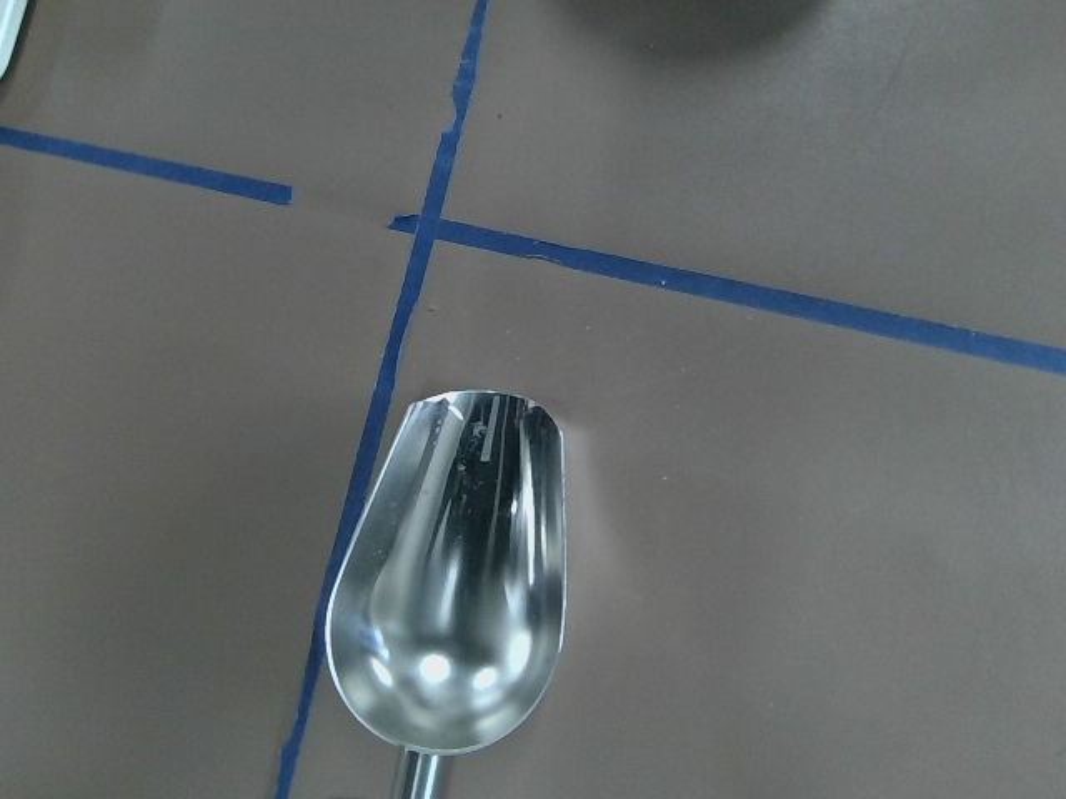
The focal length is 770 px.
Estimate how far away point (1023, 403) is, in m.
0.311
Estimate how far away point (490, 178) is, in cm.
35.9
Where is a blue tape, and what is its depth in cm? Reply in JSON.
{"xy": [127, 162], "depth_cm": 39.8}
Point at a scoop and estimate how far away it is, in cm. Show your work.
Position in the image: (450, 591)
Edge pixels: (446, 393), (446, 754)
Apparent size = 754 - 393 = 361 px
Physical size ≈ 15.1 cm
Distance = focal length · physical size / apparent size = 770 · 15.1 / 361 = 32.2 cm
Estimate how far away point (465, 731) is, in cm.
31.3
